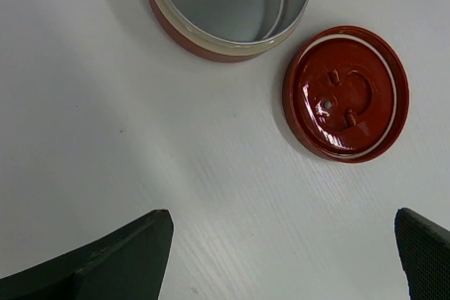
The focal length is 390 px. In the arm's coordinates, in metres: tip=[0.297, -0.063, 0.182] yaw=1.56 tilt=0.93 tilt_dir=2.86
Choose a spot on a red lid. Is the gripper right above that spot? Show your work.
Red lid: at (346, 88)
Going straight down, the gripper lands at: (211, 196)
Offset right in the image ~ 0.117 m
Offset up in the image ~ 0.091 m
Image right, in the arm's axes = (cos(yaw), sin(yaw)) = (cos(1.56), sin(1.56)) = (0.011, 1.000)
Image up, in the arm's axes = (-sin(yaw), cos(yaw)) = (-1.000, 0.011)
Move = offset right * image right + offset up * image up = 0.117 * (0.011, 1.000) + 0.091 * (-1.000, 0.011) = (-0.090, 0.118) m
New position = tip + move = (0.297, -0.063) + (-0.090, 0.118) = (0.207, 0.055) m
Distance to move = sqrt((-0.090)**2 + 0.118**2) = 0.148 m
Lined up (within 0.02 m)? 0.148 >= 0.02, so no
